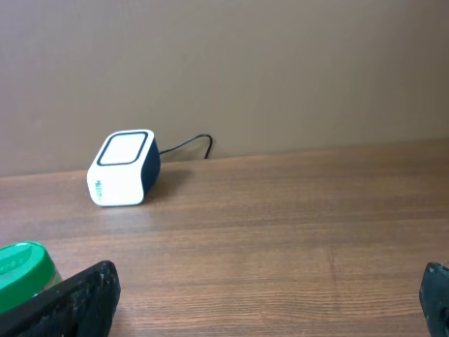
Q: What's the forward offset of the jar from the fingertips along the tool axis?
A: 12.0cm
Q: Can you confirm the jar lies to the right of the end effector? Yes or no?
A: No
